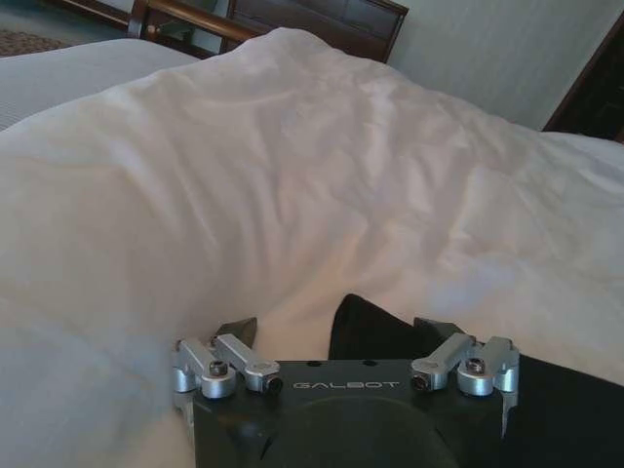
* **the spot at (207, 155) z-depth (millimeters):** 266
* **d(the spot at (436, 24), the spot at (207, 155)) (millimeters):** 3337
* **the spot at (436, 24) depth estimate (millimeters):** 2993
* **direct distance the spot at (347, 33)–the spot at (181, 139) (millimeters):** 2755
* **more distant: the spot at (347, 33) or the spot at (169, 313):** spot at (347, 33)
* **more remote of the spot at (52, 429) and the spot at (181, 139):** spot at (181, 139)
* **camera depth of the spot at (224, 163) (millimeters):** 274
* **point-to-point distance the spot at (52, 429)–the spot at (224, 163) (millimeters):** 199
